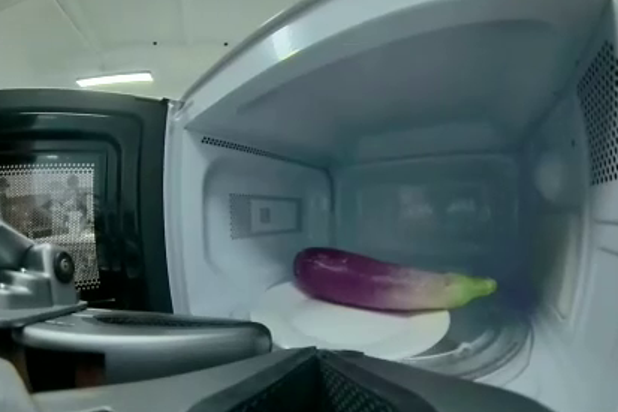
Lengthwise, the eggplant at 332,276 comes in at around 15 centimeters.
Judging by eye, the white plate at 295,318 is 17 centimeters from the camera.
The eggplant at 332,276 has a width of 3 centimeters.
